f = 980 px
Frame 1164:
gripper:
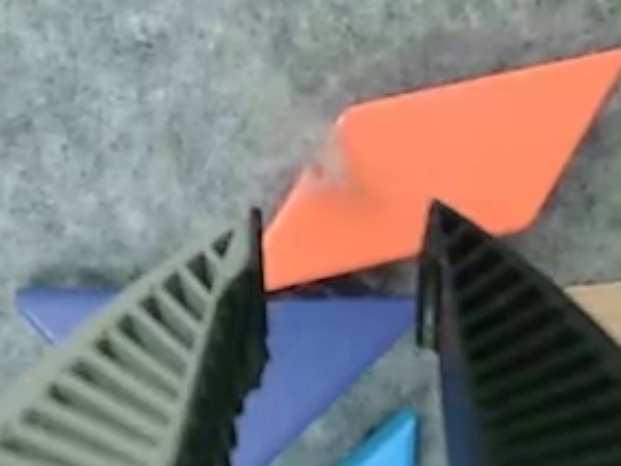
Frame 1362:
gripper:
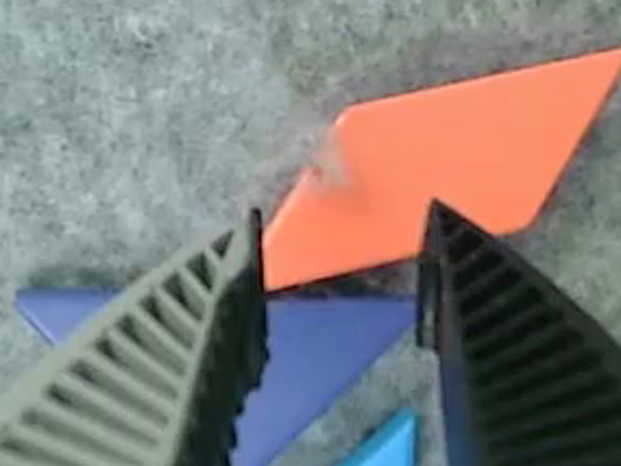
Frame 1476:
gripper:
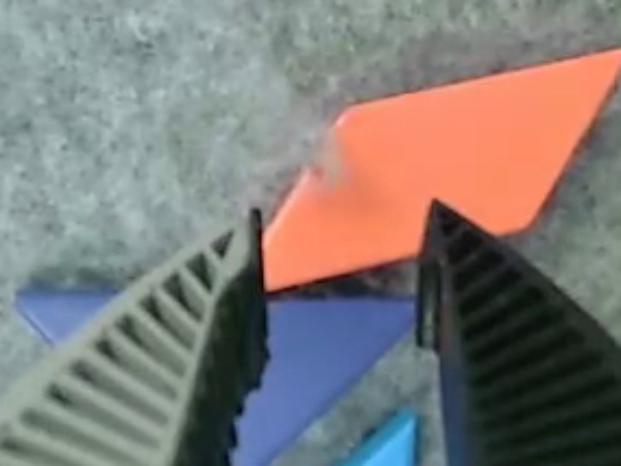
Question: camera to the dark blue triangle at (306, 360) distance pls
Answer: About 0.16 m from the camera.

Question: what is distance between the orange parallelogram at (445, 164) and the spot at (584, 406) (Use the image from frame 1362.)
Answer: Looks like 0.07 m.

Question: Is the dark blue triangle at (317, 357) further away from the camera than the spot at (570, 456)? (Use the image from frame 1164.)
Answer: yes

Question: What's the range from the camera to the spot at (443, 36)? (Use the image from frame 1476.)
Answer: Estimated at 0.16 m.

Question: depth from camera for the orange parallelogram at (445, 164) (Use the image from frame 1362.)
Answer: About 0.16 m.

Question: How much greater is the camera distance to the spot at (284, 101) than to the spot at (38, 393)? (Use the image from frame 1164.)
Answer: My estimate is 0.06 m.

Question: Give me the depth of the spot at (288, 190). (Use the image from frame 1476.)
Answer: It's 0.16 m away.

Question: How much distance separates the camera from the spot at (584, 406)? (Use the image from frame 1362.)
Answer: That's 0.09 m.

